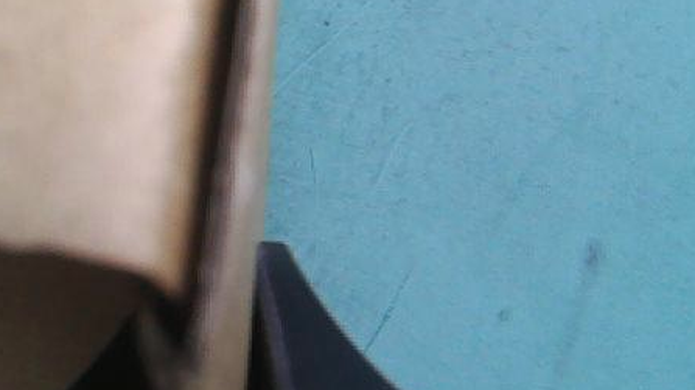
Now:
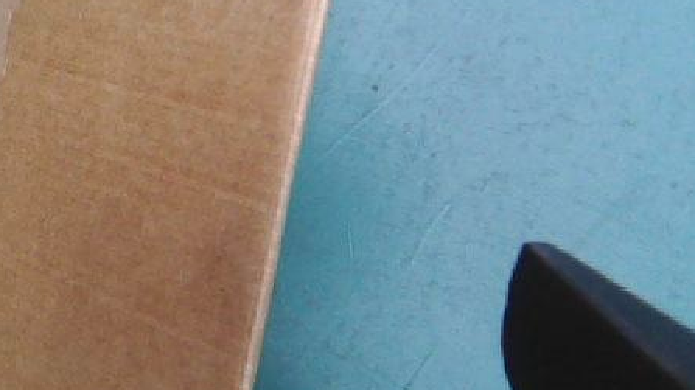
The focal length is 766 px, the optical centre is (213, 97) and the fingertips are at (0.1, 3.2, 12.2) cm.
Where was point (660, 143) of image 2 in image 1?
[595, 65]
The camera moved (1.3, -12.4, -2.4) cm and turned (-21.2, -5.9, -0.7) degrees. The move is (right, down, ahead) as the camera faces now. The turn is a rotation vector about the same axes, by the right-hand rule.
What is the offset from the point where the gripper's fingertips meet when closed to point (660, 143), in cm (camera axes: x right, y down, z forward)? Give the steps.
Match in image 1: (595, 65)
Lens distortion: small
Corrected for the turn = (595, 65) rotated by (21.2, 5.9, 0.7) degrees = (744, -244)
Disparity in y = -244 - 143 = -387 px
Pixels from centre = -244 - 97 = -341 px
Depth = (focal length · move down - pixels from centre · move ahead) / disparity = (766 · (-12.4) - (-341) · (-2.4)) / (-387) = (-9498.4 - 818.4) / (-387) = -10316.8 / (-387) = 26.7 cm
Right of the camera ≈ 15.4 cm
Down from the camera ≈ 1.6 cm
Offset = (right, down, depth) - fingertips = (15.4, 1.6, 26.7) - (0.1, 3.2, 12.2) = (15.3, -1.6, 14.5) cm
Between the fingers? no
